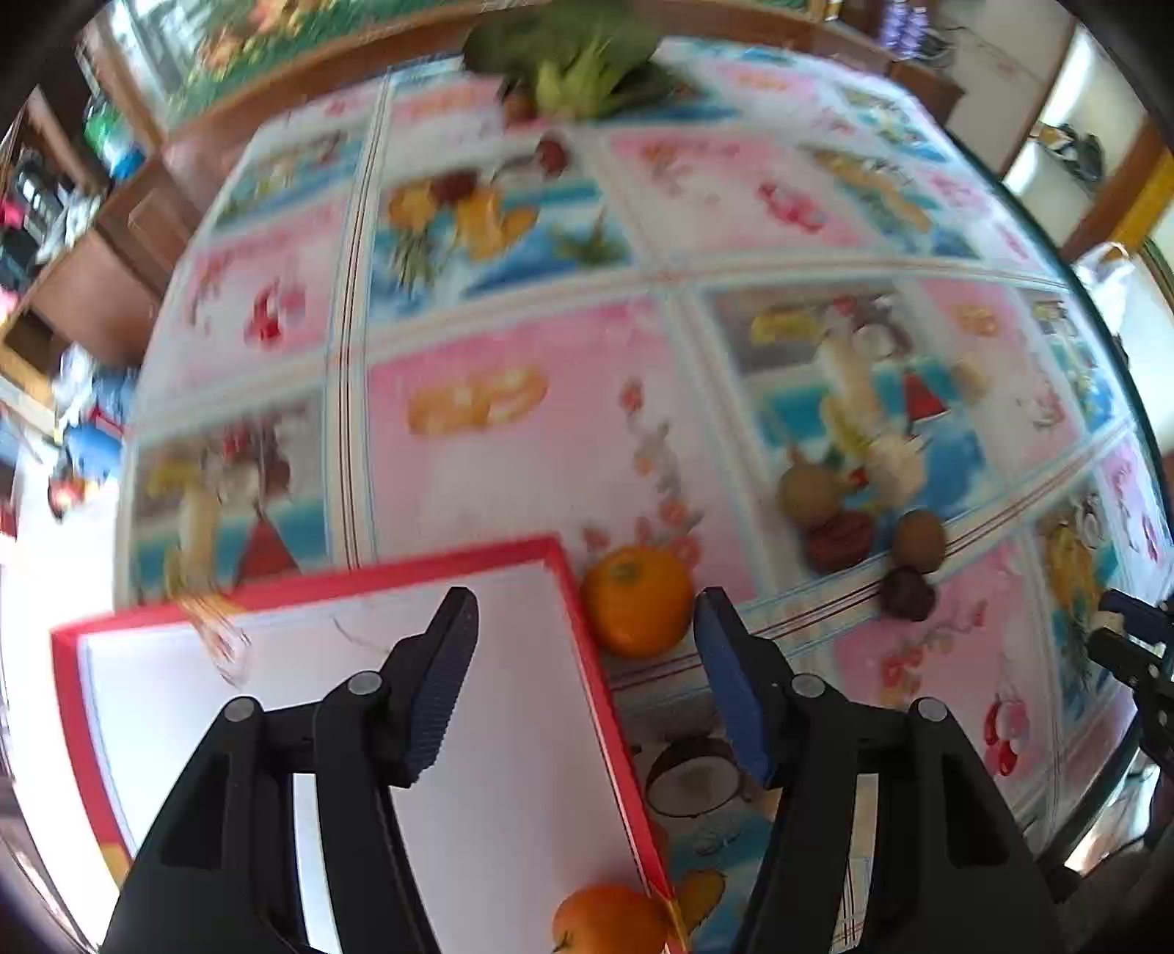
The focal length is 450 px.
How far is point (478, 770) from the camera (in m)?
0.116
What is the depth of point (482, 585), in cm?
13.6
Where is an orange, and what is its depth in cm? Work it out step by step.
Location: (637, 594)
Edges: (625, 548), (655, 655)
Size in the image = √((655 − 625)² + (655 − 548)²) = 111 px
Actual size ≈ 3.1 cm
Depth = focal length × actual size / size in the image = 450 × 3.1 / 111 = 12.6 cm
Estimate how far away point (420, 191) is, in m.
0.209
